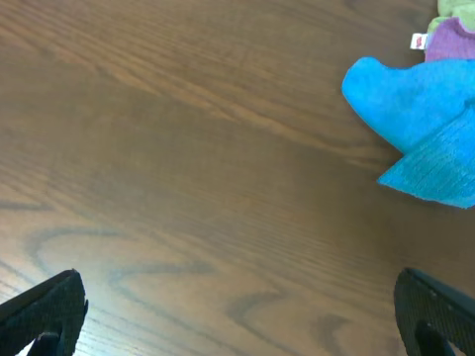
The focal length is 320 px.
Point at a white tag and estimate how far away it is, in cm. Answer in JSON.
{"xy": [419, 39], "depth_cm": 45.1}
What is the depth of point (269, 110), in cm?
42.3
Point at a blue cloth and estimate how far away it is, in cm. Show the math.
Position in the image: (469, 132)
Opposite edges: (447, 204), (448, 60)
Size in the image = √((448 - 447)² + (204 - 60)²) = 144 px
Actual size ≈ 18.1 cm
Distance = focal length · actual size / size in the image = 320 · 18.1 / 144 = 40.2 cm
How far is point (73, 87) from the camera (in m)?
0.416
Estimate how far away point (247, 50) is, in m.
0.450
